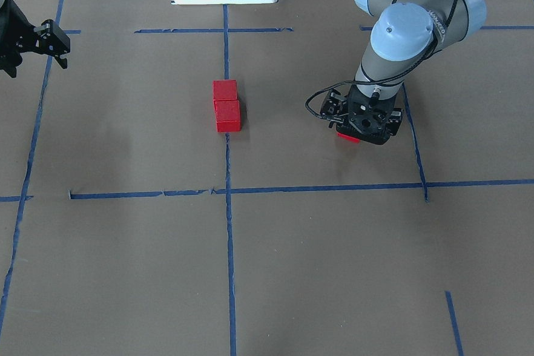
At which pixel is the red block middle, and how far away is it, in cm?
(228, 114), 84.8 cm
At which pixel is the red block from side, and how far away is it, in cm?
(223, 89), 87.2 cm
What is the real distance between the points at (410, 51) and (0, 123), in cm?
81.4
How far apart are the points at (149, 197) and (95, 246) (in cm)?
13.1
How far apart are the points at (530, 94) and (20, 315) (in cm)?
114.4
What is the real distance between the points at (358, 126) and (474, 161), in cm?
36.7
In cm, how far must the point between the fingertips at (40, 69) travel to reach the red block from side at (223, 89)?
34.2
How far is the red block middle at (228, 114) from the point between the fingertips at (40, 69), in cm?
35.4
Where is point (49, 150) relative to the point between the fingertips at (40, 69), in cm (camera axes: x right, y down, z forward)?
-3.2, 14.9, 9.8
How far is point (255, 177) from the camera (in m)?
0.85
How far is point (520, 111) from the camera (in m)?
0.94
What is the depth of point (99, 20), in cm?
99.3
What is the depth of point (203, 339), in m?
0.73
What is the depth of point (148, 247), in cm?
78.4
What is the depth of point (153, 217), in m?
0.81
